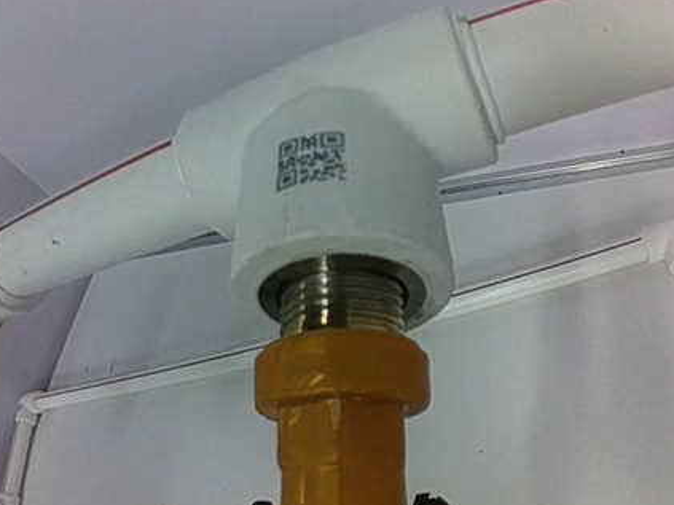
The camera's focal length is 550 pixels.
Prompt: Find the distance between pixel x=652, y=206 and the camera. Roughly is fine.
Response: 48 centimetres

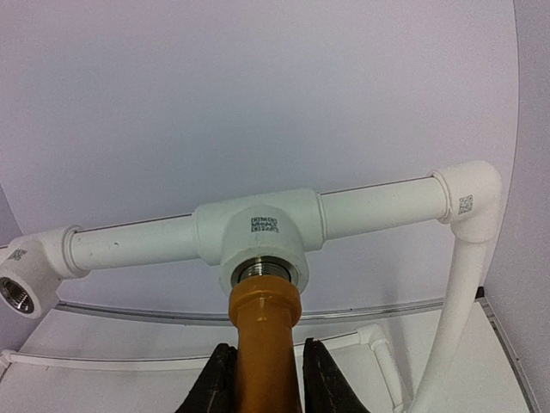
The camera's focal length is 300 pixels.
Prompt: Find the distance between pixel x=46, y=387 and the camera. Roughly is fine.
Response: 44 centimetres

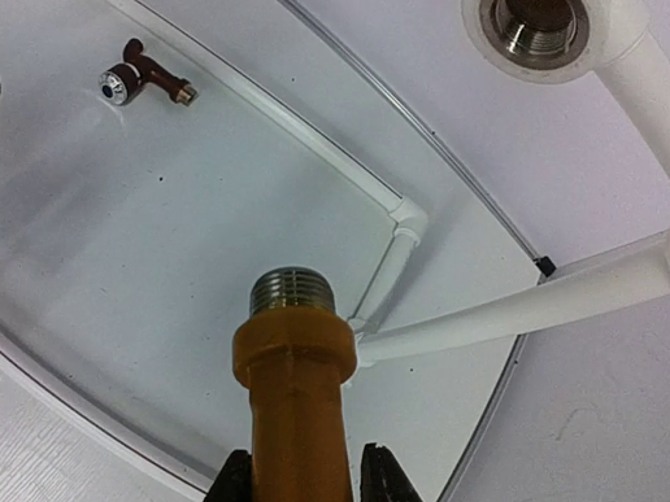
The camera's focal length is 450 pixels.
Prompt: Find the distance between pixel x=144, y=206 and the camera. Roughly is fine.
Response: 41 centimetres

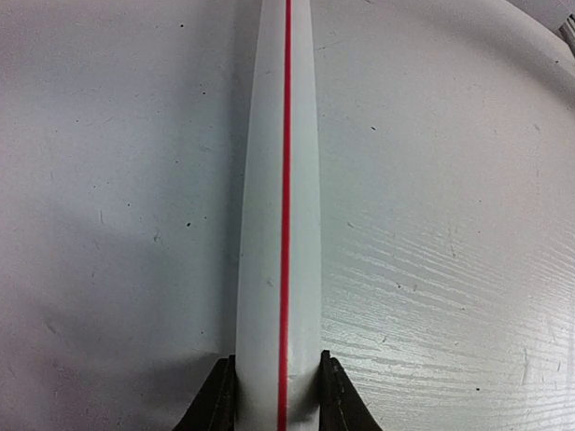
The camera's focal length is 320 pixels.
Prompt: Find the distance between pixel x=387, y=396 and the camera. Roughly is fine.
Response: 10 centimetres

